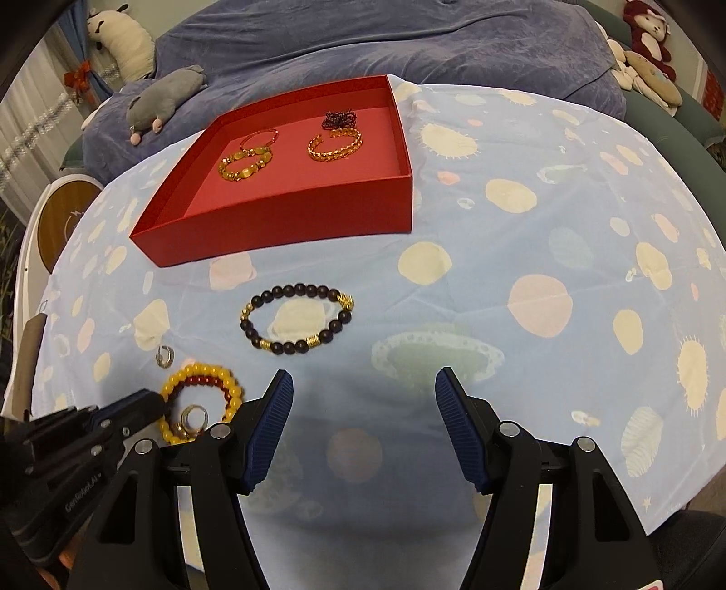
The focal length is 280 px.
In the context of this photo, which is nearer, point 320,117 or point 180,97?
point 320,117

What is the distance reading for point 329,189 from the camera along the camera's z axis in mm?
158

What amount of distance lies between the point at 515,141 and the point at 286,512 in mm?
382

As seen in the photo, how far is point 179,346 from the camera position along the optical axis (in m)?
0.178

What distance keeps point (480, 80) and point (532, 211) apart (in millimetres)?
755

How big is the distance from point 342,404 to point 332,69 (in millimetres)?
901

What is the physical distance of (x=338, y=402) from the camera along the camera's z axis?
0.146m

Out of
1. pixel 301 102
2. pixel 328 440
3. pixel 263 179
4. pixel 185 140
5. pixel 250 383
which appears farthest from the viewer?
pixel 185 140

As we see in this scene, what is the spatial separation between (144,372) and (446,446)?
0.226 meters

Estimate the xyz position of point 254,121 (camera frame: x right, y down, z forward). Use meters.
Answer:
(-0.153, -0.257, 0.309)

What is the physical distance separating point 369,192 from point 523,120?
0.946 feet

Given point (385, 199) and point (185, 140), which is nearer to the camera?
point (385, 199)

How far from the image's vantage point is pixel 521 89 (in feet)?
1.897

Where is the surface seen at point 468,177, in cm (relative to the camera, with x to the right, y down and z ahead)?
(9.1, -11.1, 21.5)

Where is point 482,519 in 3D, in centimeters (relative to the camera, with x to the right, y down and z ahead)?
(6.0, 10.9, 10.3)

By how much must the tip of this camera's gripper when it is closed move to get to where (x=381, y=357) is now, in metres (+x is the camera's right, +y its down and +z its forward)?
(0.008, -0.008, 0.025)

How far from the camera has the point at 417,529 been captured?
0.107m

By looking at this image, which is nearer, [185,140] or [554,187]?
[554,187]

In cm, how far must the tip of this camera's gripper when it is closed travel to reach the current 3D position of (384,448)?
3.8

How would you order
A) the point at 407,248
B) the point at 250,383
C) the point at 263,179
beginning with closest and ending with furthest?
the point at 250,383, the point at 407,248, the point at 263,179

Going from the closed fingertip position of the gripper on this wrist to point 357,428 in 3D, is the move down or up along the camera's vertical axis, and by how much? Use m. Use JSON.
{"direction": "down", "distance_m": 0.028}

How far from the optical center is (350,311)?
17.0 cm

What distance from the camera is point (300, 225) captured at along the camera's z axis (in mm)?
186

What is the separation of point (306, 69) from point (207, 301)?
0.860 meters

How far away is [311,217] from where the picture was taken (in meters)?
0.179

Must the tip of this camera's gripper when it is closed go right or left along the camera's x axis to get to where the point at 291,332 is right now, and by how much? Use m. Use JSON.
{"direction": "left", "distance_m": 0.046}

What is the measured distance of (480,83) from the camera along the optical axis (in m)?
0.597
